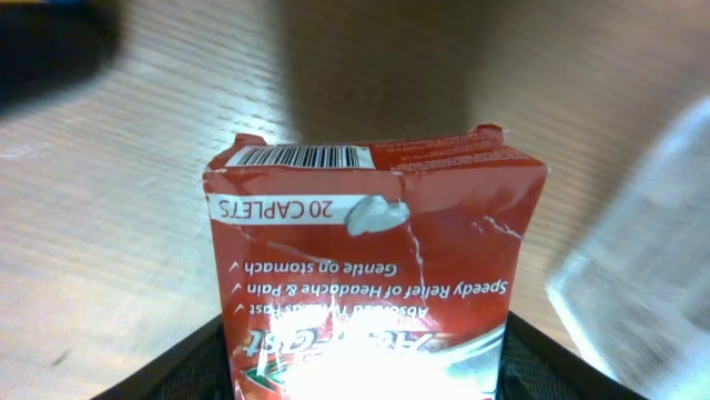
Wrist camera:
Distance from the claw tips to the red Panadol packet at <368, 231> is estimated at 3.8 centimetres.
